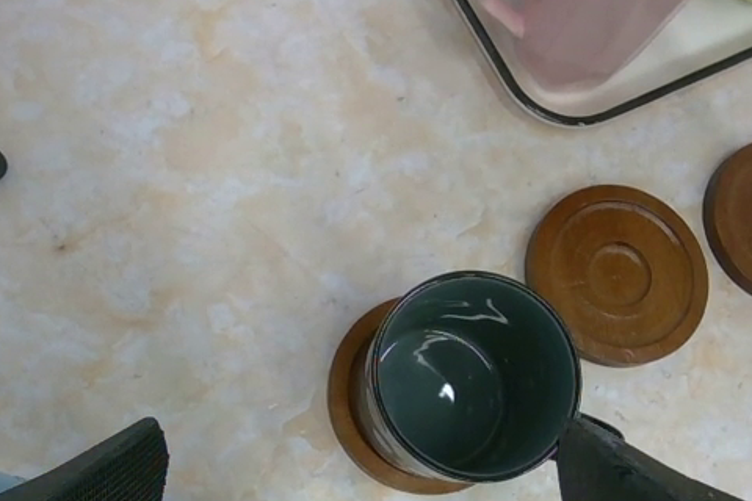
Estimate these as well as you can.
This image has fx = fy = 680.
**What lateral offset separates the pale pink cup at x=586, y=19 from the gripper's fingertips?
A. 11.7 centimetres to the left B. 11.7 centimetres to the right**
B

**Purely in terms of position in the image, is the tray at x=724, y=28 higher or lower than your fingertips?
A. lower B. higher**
B

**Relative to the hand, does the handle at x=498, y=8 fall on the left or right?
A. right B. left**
A

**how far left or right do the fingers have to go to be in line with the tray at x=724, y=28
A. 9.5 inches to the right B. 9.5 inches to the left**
A

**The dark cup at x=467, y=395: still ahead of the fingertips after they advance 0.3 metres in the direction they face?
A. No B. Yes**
A

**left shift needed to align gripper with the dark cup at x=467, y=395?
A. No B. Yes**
A

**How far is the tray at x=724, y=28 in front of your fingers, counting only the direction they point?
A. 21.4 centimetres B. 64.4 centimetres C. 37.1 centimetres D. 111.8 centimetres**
C

